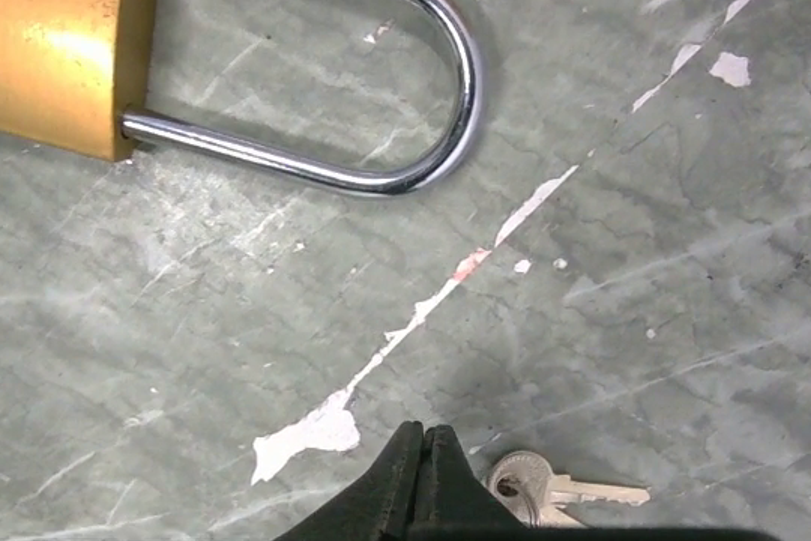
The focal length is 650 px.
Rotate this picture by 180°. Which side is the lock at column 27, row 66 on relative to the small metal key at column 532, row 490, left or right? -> Right.
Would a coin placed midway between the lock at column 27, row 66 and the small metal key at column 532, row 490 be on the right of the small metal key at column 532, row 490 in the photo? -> No.
